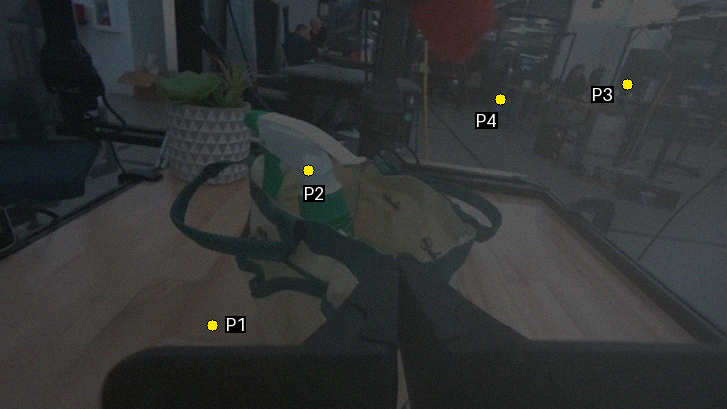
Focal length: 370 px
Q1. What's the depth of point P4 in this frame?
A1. about 592.4 cm

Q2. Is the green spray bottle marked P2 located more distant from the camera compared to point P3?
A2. no

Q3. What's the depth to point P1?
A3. about 31.7 cm

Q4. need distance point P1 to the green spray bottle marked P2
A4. about 18.2 cm

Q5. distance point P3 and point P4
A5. about 184.4 cm

